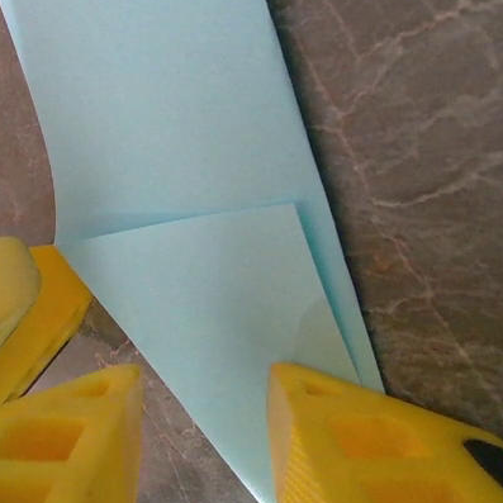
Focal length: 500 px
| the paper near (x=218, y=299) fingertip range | 0.017 m. |
